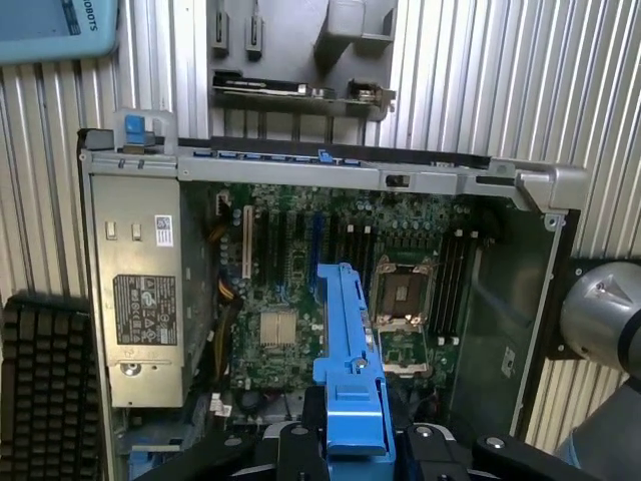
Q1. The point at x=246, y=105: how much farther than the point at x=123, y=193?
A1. 14.3 centimeters

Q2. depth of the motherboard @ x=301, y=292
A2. 50.5 centimeters

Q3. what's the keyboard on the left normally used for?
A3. typing on a computer

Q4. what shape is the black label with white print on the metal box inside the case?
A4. roughly rectangular

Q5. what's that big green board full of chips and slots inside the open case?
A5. It's a computer motherboard.

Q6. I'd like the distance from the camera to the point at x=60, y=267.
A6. 49.2 centimeters

